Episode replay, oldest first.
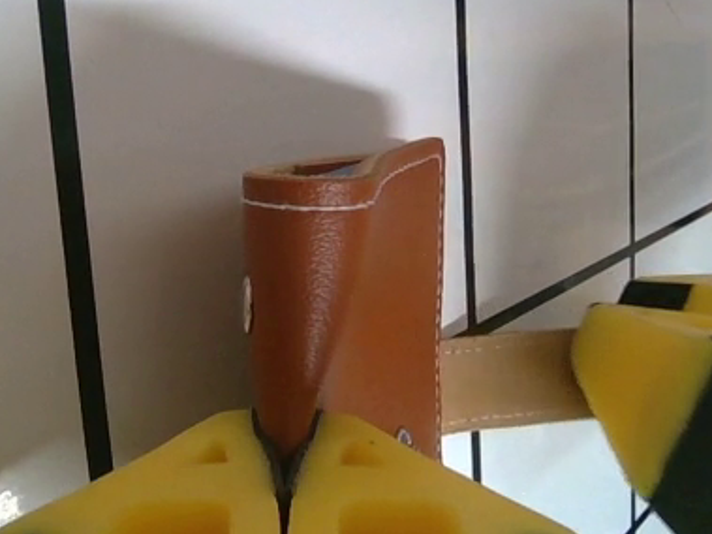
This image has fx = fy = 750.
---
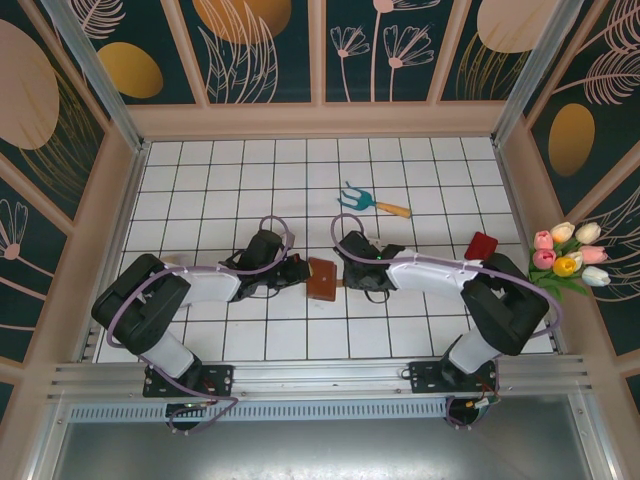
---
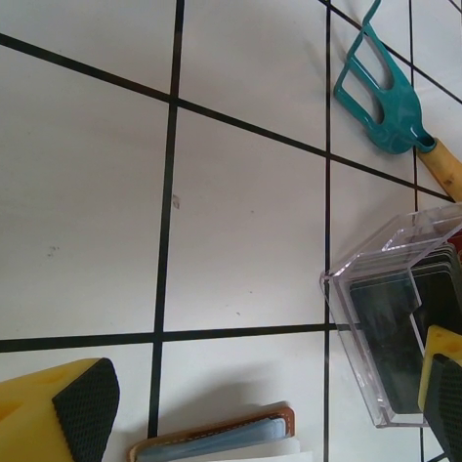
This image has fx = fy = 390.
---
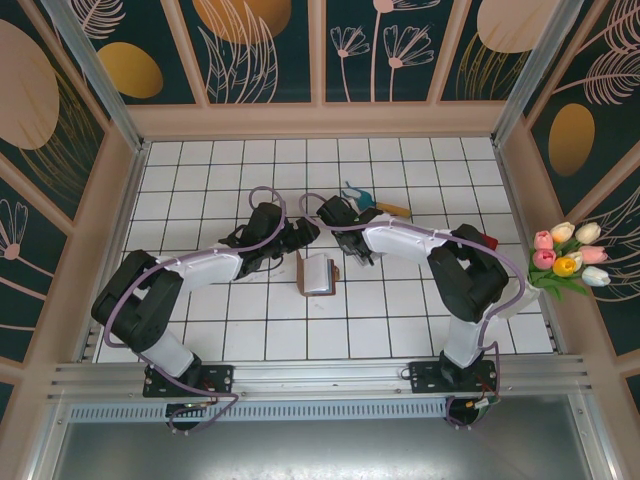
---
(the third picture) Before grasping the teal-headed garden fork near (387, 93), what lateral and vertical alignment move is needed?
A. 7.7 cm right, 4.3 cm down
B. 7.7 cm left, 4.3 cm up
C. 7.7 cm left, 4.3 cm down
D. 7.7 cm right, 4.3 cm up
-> D. 7.7 cm right, 4.3 cm up
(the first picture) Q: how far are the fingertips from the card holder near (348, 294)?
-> 2.3 cm.
